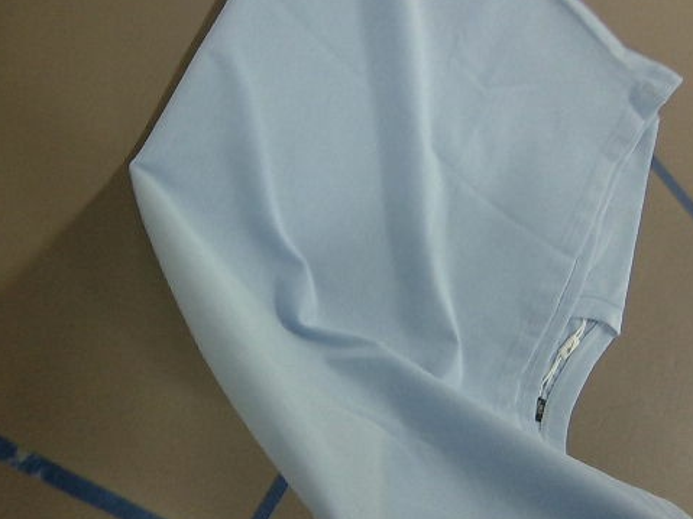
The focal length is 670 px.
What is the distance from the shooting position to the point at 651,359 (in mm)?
559

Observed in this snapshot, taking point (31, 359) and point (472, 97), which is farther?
point (472, 97)

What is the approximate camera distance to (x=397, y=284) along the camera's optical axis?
427 millimetres

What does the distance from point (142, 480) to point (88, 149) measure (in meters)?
0.177

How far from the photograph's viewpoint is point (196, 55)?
0.353m

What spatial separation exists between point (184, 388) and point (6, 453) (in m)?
0.092

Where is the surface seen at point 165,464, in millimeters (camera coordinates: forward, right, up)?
(364, -98, -111)

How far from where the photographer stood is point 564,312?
1.660 feet

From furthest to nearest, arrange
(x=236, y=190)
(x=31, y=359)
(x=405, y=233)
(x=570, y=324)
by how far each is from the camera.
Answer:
(x=570, y=324), (x=405, y=233), (x=236, y=190), (x=31, y=359)

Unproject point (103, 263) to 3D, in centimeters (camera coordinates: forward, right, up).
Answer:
(33.8, -12.4, -0.2)

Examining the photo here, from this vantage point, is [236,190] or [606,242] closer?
[236,190]

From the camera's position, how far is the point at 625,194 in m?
0.528

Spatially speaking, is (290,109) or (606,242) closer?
(290,109)

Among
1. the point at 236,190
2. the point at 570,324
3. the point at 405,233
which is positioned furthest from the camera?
the point at 570,324

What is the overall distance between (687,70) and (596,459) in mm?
319

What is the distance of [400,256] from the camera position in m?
0.426

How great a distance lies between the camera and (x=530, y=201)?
0.478 metres

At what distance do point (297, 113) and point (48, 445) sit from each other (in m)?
0.221

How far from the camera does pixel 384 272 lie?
422 mm

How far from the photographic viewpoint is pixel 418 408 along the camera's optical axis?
414 millimetres

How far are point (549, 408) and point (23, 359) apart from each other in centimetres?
36.0

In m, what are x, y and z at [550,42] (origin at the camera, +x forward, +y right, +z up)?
(0.479, 0.143, 0.153)
